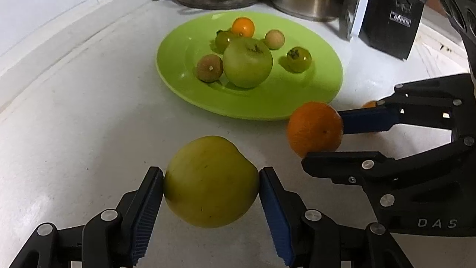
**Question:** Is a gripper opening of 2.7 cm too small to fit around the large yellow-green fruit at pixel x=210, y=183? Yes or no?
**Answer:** Yes.

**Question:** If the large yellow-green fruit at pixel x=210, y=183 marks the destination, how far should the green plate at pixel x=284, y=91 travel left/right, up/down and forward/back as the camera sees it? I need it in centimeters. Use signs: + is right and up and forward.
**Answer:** -7.6, -5.4, -12.6

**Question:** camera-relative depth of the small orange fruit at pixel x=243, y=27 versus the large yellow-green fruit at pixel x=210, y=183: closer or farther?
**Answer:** farther

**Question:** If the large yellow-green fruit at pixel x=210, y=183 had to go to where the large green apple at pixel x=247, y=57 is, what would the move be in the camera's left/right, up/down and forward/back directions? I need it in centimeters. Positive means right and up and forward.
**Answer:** +3.3, +8.2, +10.0

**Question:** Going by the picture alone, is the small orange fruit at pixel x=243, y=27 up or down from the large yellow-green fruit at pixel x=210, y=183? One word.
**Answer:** up

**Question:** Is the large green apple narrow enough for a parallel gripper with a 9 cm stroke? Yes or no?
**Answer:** Yes.

